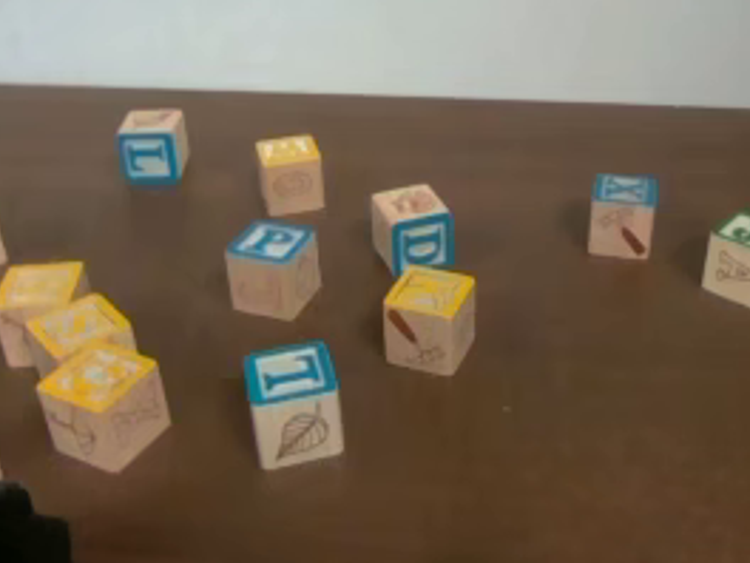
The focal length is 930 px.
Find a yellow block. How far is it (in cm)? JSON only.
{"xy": [433, 291], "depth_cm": 37.6}
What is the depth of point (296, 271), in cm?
40.4
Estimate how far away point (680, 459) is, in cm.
34.1
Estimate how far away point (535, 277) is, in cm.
44.6
